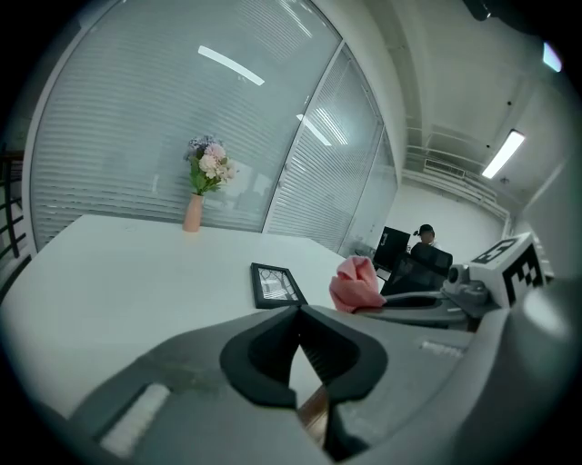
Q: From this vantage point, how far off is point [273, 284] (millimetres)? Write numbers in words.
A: Three hundred six millimetres
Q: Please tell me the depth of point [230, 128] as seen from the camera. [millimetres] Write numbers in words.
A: Four hundred four millimetres
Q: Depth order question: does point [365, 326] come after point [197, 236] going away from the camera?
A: No
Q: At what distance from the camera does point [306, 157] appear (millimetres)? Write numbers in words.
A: Six hundred seventy-three millimetres
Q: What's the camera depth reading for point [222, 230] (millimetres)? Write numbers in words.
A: Five hundred seventeen millimetres
